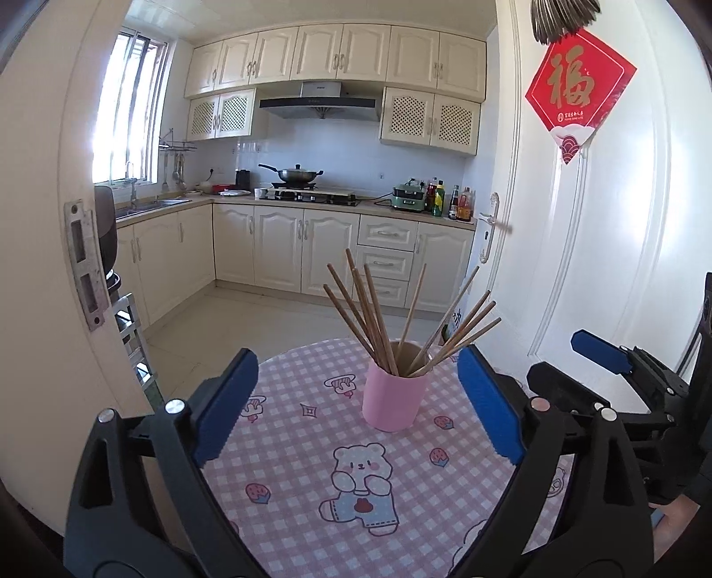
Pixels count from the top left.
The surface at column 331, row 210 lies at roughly 6.1 feet from the camera.
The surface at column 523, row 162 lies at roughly 2.2 feet from the camera.
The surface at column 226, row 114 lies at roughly 6.3 feet from the camera.
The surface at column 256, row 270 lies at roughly 6.9 feet from the camera.
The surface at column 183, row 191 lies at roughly 7.0 feet from the camera.
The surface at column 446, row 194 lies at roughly 6.9 feet from the camera.
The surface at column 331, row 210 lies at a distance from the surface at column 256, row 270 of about 2.6 feet.
